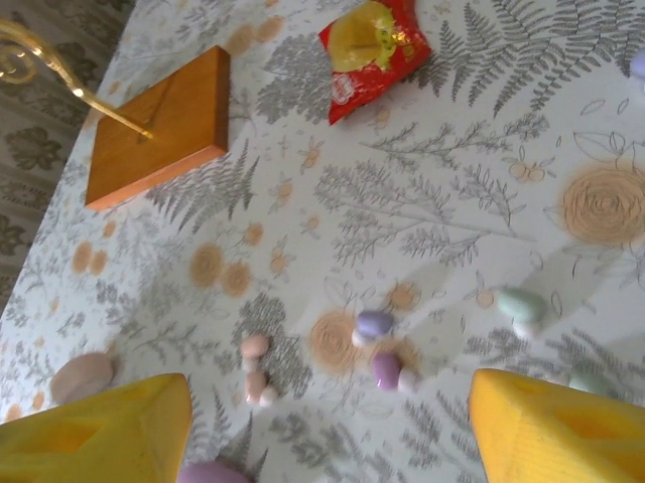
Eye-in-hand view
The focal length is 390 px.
Which is nearer to us in this shot, the spot at pixel (146, 125) or the earbuds seen at (375, 324)? Answer: The earbuds seen at (375, 324)
Find the real distance, not the image one, between the snack packet seen at (371, 45) and the block seen at (161, 121). Answer: 25 cm
Can you measure the earbuds seen at (375, 324) to the table cover seen at (484, 201)? Answer: 10 cm
What's the z-distance of the spot at pixel (527, 25) from the camera? Answer: 25 cm
Given the snack packet seen at (371, 45) and the block seen at (161, 121), return the one farther from the camera. Answer: The block
